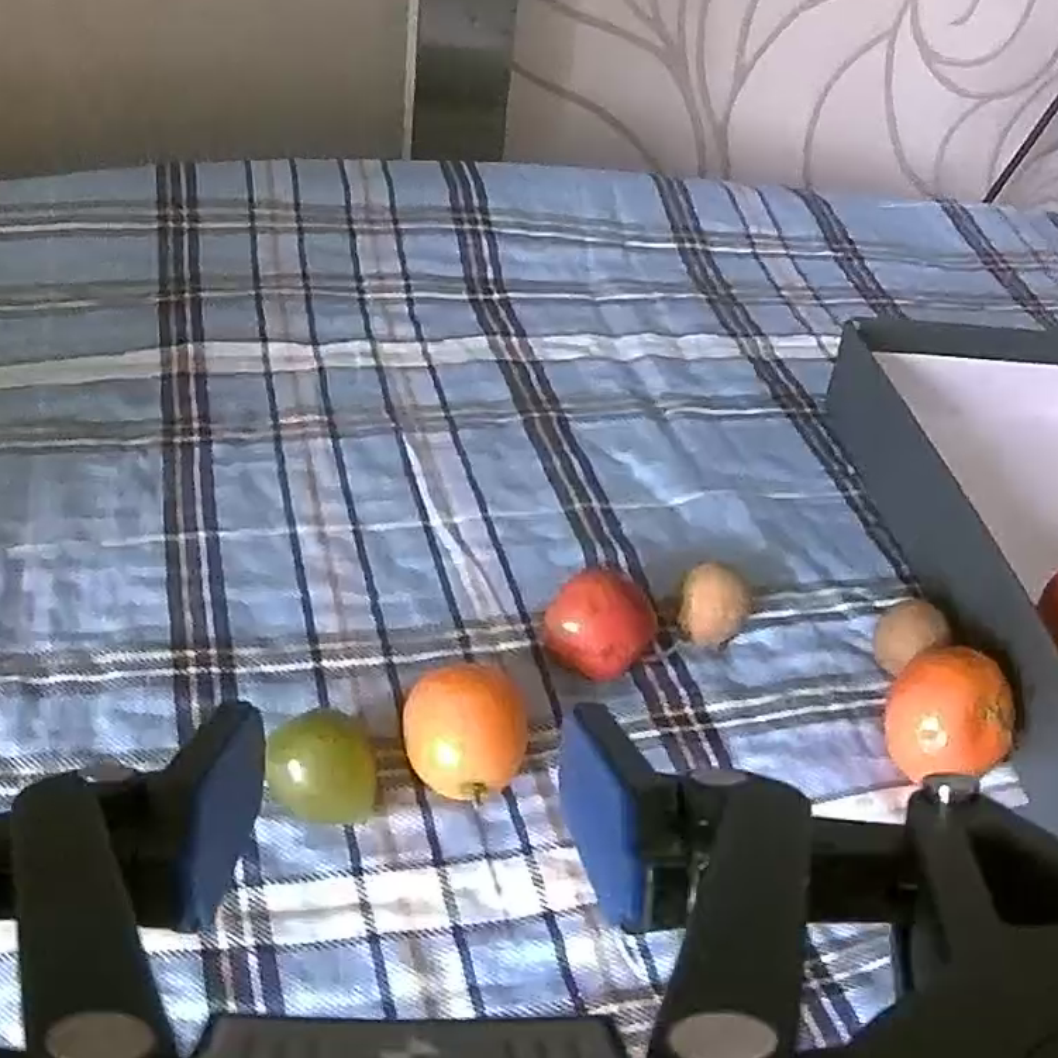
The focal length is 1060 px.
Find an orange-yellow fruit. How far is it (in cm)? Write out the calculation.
Location: (458, 719)
Edges: (460, 664), (470, 799)
Span in pixels = sqrt((470 - 460)**2 + (799 - 664)**2) = 135 px
Actual span ~ 3.3 cm
Distance = focal length * actual span / span in pixels = 1060 * 3.3 / 135 = 25.9 cm
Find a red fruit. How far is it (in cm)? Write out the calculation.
Location: (599, 623)
Edges: (569, 668), (630, 582)
Span in pixels = sqrt((630 - 569)**2 + (668 - 582)**2) = 105 px
Actual span ~ 2.8 cm
Distance = focal length * actual span / span in pixels = 1060 * 2.8 / 105 = 28.3 cm
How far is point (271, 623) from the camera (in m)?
0.298
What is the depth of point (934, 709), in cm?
25.1
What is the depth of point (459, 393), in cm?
38.5
